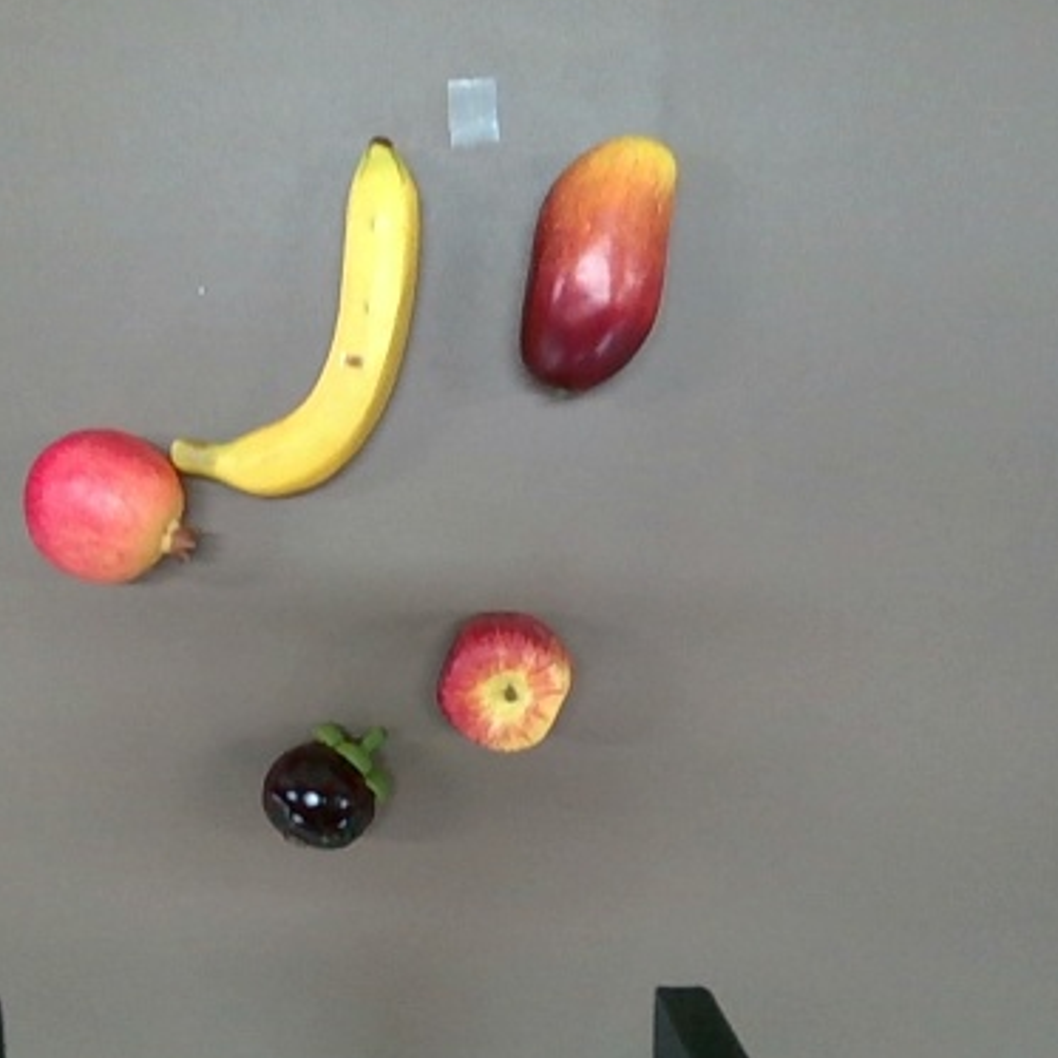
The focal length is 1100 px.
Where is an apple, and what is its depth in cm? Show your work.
Pixel: (506, 673)
Endpoints: (484, 743), (527, 614)
Span in the image = √((527 − 484)² + (743 − 614)²) = 136 px
Actual span ≈ 6.9 cm
Depth = focal length × actual span / span in the image = 1100 × 6.9 / 136 = 55.8 cm
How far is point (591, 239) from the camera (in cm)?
50.0
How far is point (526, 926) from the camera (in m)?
0.646
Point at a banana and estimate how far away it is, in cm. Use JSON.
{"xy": [299, 449], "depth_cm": 55.3}
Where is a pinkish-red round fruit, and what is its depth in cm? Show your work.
Pixel: (103, 492)
Endpoints: (72, 432), (136, 577)
Span in the image = √((136 − 72)² + (577 − 432)²) = 158 px
Actual span ≈ 7.7 cm
Depth = focal length × actual span / span in the image = 1100 × 7.7 / 158 = 53.6 cm
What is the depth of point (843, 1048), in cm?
65.5
